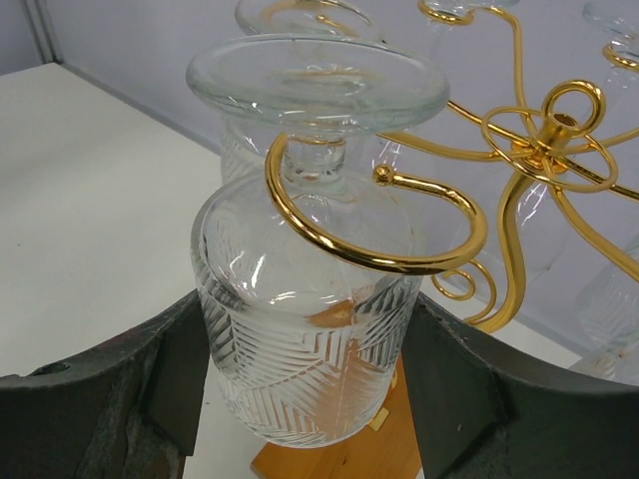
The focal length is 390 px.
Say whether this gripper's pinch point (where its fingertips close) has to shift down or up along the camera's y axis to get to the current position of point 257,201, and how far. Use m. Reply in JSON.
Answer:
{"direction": "up", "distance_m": 0.032}

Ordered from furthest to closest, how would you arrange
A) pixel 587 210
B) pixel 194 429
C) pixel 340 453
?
pixel 587 210 > pixel 340 453 > pixel 194 429

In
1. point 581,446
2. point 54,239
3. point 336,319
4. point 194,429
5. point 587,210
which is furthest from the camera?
point 54,239

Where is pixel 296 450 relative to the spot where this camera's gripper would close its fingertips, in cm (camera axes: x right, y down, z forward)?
(-1.7, 16.2, 19.1)

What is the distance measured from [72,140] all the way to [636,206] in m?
0.749

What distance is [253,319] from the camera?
0.098 m

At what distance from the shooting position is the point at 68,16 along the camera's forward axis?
69.8 centimetres

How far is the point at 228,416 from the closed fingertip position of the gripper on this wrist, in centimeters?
27.5

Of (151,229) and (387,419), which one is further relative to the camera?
(151,229)

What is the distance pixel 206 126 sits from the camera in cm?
66.8

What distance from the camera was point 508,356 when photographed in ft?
0.275

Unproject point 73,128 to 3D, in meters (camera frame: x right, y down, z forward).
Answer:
(-0.396, -0.184, 0.623)

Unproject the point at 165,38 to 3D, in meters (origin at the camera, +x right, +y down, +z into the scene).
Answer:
(-0.241, -0.320, 0.606)

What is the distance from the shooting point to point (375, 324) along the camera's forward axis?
103 millimetres

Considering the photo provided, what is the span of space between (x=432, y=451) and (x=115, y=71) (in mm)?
820

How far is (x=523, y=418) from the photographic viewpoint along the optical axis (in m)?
0.062

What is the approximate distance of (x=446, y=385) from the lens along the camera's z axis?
0.096 metres

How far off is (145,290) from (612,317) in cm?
55.4

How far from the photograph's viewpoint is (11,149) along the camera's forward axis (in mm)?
565

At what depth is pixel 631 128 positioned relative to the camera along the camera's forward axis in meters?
0.367

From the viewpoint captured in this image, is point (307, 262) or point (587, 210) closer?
point (307, 262)

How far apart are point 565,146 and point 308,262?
0.413 feet

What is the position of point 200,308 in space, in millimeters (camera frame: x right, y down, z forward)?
(-37, 21, 123)

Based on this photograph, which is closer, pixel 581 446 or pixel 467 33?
pixel 581 446

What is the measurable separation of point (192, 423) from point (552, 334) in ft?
1.716

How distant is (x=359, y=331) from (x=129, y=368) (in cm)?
5.4

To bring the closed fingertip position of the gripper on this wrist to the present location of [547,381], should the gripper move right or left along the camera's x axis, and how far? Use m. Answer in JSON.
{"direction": "right", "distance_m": 0.042}
